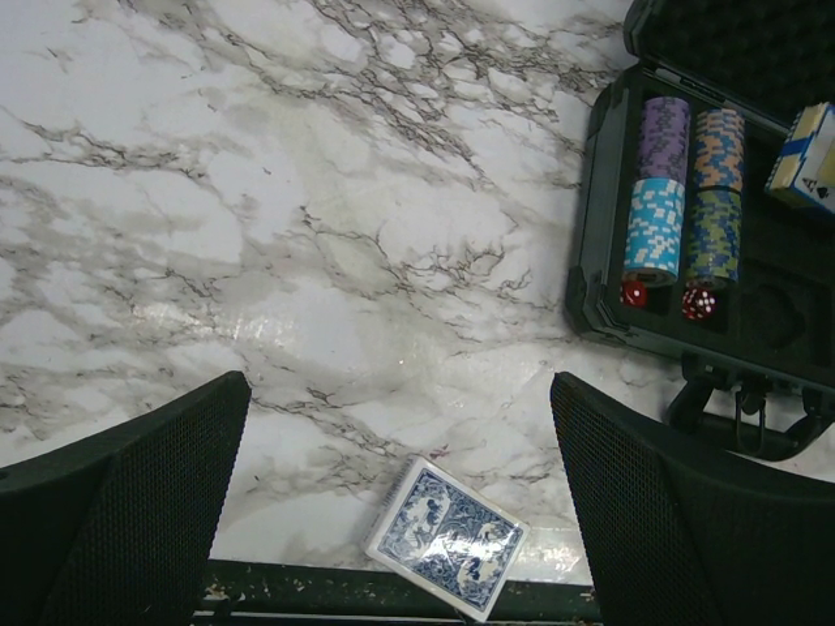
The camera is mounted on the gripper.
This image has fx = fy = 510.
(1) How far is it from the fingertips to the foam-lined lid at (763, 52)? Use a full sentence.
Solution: Right now, the foam-lined lid at (763, 52) is 44.7 centimeters from the gripper tips.
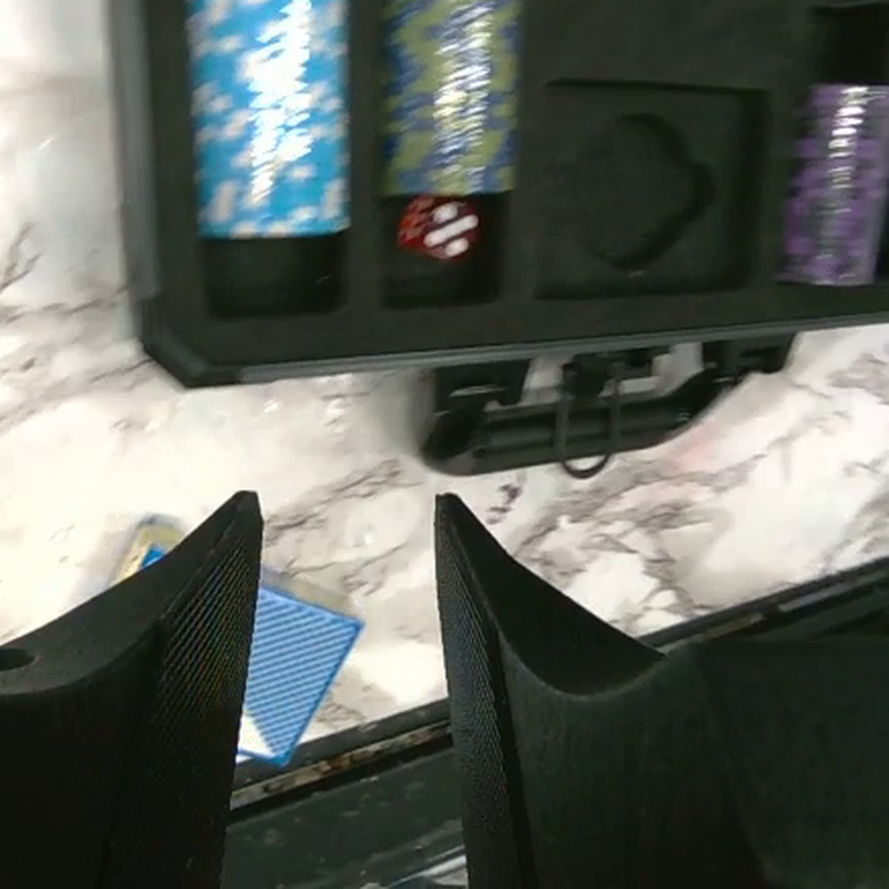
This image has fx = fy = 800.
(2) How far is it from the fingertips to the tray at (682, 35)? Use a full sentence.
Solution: Right now, the tray at (682, 35) is 19.8 centimeters from the gripper tips.
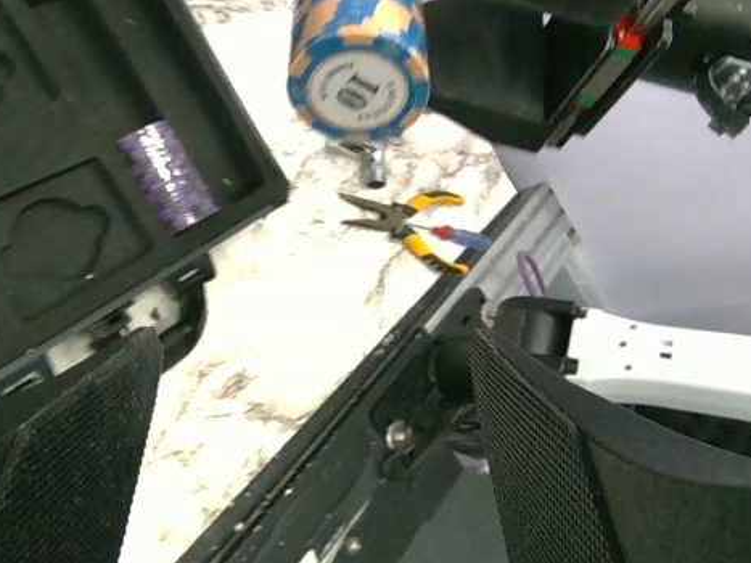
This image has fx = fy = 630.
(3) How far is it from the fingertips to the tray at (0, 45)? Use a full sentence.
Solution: Right now, the tray at (0, 45) is 33.6 centimeters from the gripper tips.
